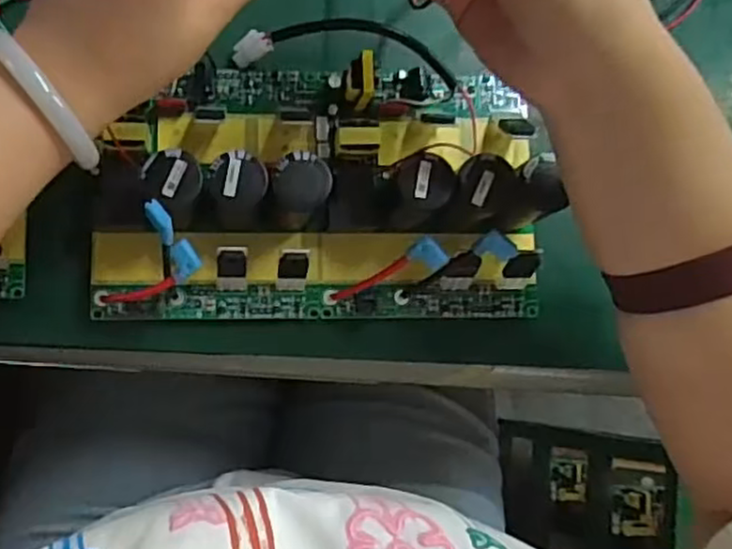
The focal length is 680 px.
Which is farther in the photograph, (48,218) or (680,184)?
(48,218)

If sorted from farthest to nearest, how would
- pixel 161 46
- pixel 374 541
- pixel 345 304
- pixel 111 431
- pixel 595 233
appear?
pixel 111 431 → pixel 345 304 → pixel 595 233 → pixel 374 541 → pixel 161 46

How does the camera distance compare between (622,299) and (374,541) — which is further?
(622,299)

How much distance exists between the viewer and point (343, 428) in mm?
544

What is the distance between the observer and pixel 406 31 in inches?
15.76

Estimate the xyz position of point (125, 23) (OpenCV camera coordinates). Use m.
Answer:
(-0.083, -0.087, 0.228)

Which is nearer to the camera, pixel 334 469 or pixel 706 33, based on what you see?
pixel 706 33

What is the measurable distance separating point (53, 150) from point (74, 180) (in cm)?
10.3

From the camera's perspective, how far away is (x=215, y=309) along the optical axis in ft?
1.18

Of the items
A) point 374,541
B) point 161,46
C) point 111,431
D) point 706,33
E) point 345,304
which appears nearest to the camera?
point 161,46

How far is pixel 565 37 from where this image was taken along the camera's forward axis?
0.28m

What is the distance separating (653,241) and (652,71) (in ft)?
0.23

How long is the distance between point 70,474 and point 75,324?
19.4 cm

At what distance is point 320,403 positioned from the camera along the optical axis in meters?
0.55

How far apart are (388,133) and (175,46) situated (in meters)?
0.17

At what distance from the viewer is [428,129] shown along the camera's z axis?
1.294ft

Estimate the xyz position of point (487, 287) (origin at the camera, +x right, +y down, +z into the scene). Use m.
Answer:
(0.065, 0.007, 0.390)

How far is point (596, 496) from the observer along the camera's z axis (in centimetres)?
80.3

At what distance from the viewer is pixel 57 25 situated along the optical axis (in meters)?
0.23

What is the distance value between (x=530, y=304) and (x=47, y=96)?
0.891 ft

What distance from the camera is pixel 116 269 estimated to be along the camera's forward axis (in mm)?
349

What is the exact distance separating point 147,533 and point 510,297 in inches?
9.07

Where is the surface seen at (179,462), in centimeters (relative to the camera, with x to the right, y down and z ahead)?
(-14.3, 14.4, 50.9)
